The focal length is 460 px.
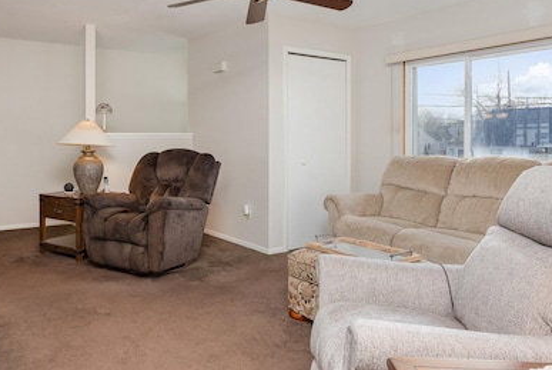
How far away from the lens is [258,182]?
14.9 ft

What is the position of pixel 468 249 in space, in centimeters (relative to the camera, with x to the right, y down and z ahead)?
(118, 39, 311)

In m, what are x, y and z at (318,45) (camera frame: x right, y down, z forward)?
(0.42, -1.44, 4.74)

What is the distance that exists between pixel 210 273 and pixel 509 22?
3.12 m

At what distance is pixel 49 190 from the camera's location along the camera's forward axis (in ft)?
17.8

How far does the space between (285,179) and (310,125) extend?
2.09ft

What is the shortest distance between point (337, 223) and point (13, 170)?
3.87 meters

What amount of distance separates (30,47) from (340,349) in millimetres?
5308

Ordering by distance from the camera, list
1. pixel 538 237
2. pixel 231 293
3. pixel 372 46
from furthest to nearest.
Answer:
pixel 372 46 > pixel 231 293 > pixel 538 237

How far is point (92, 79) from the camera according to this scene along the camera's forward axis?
15.1ft

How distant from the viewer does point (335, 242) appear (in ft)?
9.86

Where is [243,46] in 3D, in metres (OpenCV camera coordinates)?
(-0.34, -1.41, 4.61)

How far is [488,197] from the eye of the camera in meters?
3.63

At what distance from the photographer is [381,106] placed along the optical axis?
16.1 feet

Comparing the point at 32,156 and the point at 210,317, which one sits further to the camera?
the point at 32,156

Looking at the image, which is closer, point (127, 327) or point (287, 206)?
point (127, 327)

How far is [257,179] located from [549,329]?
10.9ft

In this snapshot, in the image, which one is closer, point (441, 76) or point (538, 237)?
point (538, 237)

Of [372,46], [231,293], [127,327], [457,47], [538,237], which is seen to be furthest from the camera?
[372,46]

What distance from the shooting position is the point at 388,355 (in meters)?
1.21

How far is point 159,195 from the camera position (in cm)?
424

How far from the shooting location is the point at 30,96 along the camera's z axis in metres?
5.23

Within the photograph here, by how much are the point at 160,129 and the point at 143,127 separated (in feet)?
0.91
